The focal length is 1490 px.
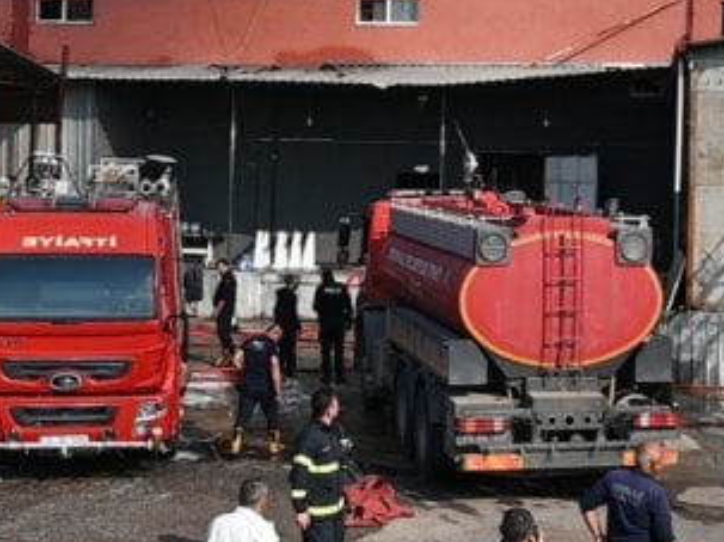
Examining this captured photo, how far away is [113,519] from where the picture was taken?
556 inches

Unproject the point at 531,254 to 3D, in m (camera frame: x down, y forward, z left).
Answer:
(-0.17, 14.83, -1.70)

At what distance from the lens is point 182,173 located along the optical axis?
32.5m

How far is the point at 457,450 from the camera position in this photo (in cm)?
1466

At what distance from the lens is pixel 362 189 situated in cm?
3152

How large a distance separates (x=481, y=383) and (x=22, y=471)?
4.98 metres

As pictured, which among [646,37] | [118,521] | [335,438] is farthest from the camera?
[646,37]

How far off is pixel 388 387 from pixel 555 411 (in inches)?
187

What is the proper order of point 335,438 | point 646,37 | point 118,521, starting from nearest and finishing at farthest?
point 335,438 → point 118,521 → point 646,37

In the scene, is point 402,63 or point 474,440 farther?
point 402,63

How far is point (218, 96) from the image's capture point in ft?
105

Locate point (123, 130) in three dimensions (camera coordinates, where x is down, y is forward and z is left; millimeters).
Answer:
(-3048, 32181, 5101)

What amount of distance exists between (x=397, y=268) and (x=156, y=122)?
15.3m

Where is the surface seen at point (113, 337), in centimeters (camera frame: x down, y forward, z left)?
(66, 1522, 248)

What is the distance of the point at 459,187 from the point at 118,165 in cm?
952

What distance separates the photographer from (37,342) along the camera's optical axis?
1508 cm

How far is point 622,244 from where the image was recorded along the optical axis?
591 inches

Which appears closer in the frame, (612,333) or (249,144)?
(612,333)

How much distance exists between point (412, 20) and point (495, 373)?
19.0 metres

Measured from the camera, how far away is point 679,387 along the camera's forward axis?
23.1 metres

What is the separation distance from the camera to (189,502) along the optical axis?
14.9 meters

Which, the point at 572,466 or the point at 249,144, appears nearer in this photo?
the point at 572,466

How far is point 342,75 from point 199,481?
15109mm
